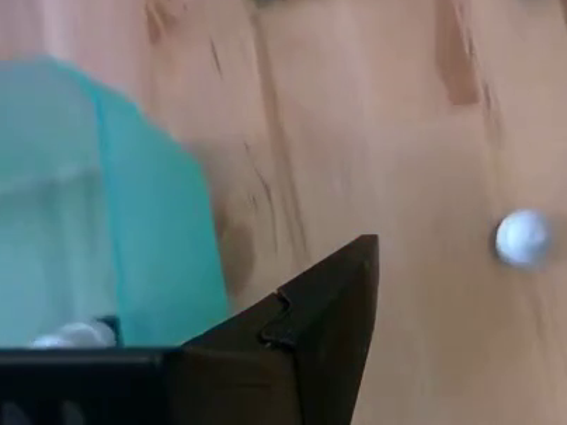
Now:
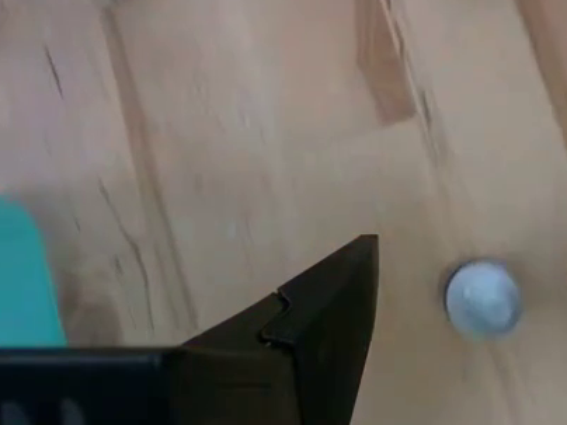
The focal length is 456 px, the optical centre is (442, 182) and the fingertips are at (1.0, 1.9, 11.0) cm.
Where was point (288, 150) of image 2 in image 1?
[380, 123]
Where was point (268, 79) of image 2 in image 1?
[368, 69]
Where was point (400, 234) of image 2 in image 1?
[460, 193]
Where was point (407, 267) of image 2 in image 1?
[464, 219]
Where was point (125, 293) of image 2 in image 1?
[258, 221]
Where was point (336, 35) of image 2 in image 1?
[420, 36]
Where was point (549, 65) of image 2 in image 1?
out of view
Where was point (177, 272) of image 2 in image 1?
[295, 209]
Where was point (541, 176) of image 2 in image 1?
out of view
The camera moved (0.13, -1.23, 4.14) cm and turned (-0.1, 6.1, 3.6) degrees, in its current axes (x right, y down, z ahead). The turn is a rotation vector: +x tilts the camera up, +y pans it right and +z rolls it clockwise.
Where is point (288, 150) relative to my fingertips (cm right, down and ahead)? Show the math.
Same point in image 1: (380, 123)
Lens distortion: small
Without the rotation = (380, 123) rotated by (0.1, -6.1, -3.6) degrees = (326, 127)
Disparity in x = 326 − 288 = 38 px
Pixels from centre = 326 − 442 = -116 px
Depth = (focal length × move right − pixels from centre × move ahead) / disparity = (456 × 0.13 − (-116) × 4.14) / 38 = (59.28 − (-480.24)) / 38 = 539.52 / 38 = 14.2 cm
Right of the camera = (x − centre x) × depth / focal length = (288 − 442) × 14.2 / 456 = -4.8 cm
Down from the camera = (y − centre y) × depth / focal length = (150 − 182) × 14.2 / 456 = -1.0 cm
Offset = (right, down, depth) − fingertips = (-4.8, -1.0, 14.2) − (1.0, 1.9, 11.0) = (-5.8, -2.9, 3.2) cm
Would the fingertips close on that exact spot? no
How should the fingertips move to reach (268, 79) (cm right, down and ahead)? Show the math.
Same point in image 1: (368, 69)
Lens distortion: small
Without the rotation = (368, 69) rotated by (0.1, -6.1, -3.6) degrees = (310, 72)
Disparity in x = 310 − 268 = 42 px
Pixels from centre = 310 − 442 = -132 px
Depth = (focal length × move right − pixels from centre × move ahead) / disparity = (456 × 0.13 − (-132) × 4.14) / 42 = (59.28 − (-546.48)) / 42 = 605.76 / 42 = 14.4 cm
Right of the camera = (x − centre x) × depth / focal length = (268 − 442) × 14.4 / 456 = -5.5 cm
Down from the camera = (y − centre y) × depth / focal length = (79 − 182) × 14.4 / 456 = -3.3 cm
Offset = (right, down, depth) − fingertips = (-5.5, -3.3, 14.4) − (1.0, 1.9, 11.0) = (-6.5, -5.2, 3.4) cm
Would the fingertips close on that exact spot? no
